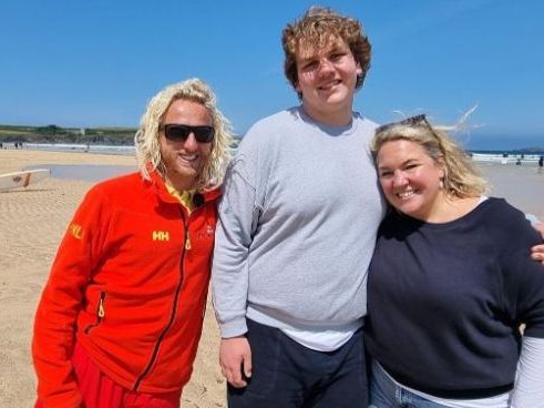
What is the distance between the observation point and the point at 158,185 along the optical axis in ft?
7.41

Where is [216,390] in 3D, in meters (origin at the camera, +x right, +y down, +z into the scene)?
(-0.47, 1.59, 4.41)

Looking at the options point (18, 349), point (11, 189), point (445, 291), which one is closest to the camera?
point (445, 291)

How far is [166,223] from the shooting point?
2234 millimetres

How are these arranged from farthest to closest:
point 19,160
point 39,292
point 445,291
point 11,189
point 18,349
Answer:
point 19,160, point 11,189, point 39,292, point 18,349, point 445,291

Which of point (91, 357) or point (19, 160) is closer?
point (91, 357)

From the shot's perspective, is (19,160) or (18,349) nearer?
(18,349)

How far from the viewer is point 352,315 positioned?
2249mm

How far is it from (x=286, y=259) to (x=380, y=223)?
483mm

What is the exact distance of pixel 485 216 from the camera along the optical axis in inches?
80.4

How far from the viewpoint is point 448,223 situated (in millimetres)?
2124

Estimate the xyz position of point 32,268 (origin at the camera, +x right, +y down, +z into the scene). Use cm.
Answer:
(-361, 98, 791)

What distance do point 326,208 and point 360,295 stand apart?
417mm

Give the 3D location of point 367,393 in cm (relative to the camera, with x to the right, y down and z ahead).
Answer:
(44, 87, 239)

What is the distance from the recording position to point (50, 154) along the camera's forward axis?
51102mm

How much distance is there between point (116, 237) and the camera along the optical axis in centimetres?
217

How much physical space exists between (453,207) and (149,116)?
4.54 feet

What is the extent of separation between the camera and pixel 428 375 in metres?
2.09

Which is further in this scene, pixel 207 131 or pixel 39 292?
pixel 39 292

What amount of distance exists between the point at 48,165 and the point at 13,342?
3318 centimetres

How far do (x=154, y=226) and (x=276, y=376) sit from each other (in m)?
0.83

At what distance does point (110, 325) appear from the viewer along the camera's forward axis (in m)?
2.22

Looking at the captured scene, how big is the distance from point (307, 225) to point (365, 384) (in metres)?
0.81
